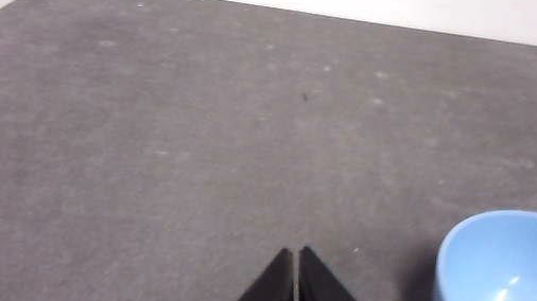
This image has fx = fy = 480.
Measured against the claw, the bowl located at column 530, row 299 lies right.
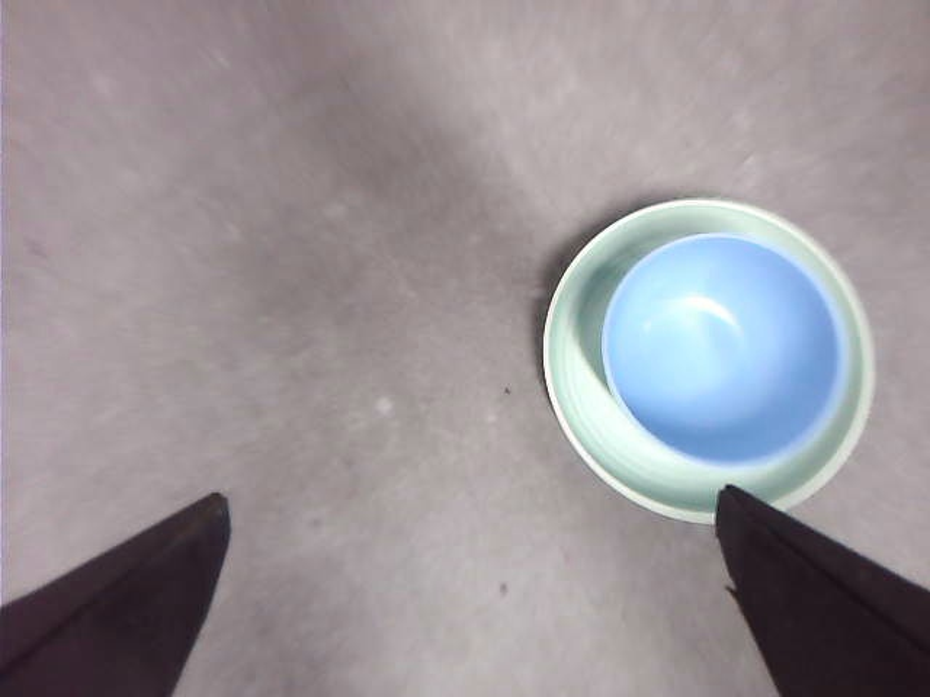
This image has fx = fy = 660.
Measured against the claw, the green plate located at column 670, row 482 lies right.
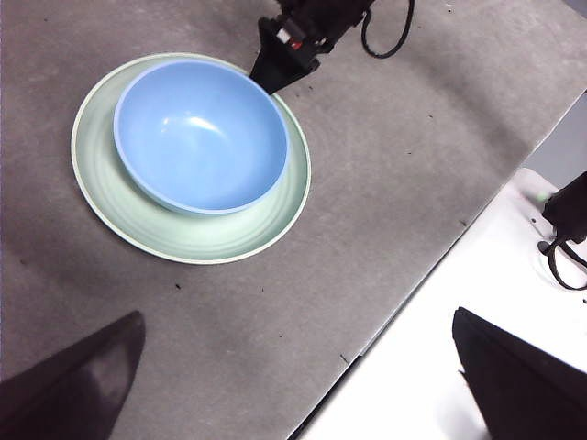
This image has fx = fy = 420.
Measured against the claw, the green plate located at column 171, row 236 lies left.
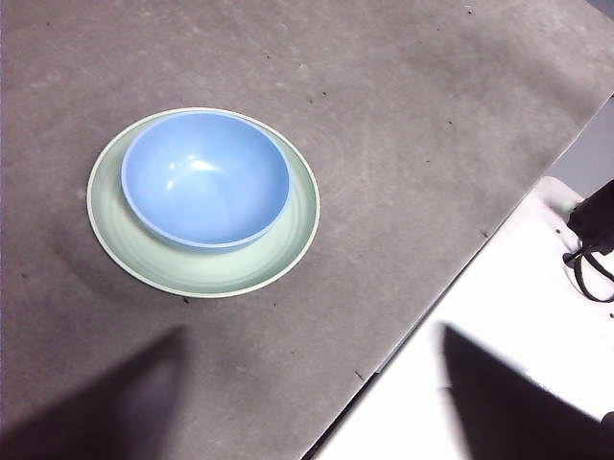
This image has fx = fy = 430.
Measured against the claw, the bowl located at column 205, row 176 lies left.
